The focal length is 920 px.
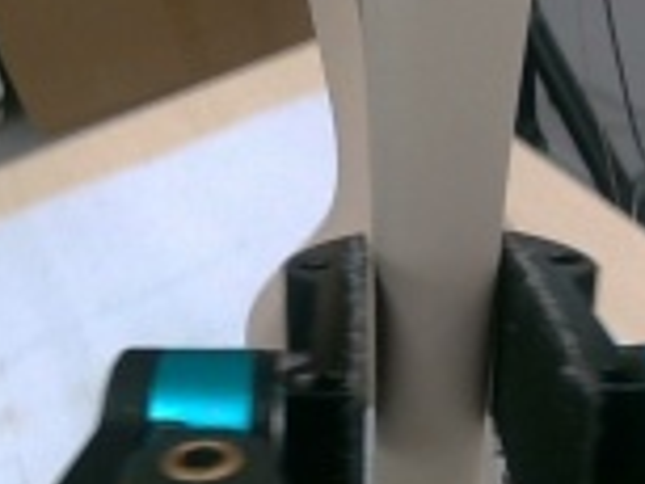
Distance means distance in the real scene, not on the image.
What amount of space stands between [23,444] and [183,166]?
0.226 meters

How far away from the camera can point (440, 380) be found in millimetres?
107

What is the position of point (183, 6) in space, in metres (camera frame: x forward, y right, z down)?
(1.924, -0.287, -0.487)

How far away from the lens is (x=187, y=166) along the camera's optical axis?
1.955 ft

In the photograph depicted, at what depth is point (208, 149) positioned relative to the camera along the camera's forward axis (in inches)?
23.86

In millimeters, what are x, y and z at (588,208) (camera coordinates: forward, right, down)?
(505, 147, -18)

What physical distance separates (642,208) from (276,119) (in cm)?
102.1

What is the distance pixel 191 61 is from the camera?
6.534ft

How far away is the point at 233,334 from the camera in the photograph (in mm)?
462

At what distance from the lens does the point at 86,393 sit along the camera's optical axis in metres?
0.449

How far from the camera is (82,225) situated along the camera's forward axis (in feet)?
1.857

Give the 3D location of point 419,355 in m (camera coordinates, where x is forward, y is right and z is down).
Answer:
(0.106, 0.011, 0.013)

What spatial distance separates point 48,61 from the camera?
74.50 inches

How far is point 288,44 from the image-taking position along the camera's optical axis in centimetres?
205.4
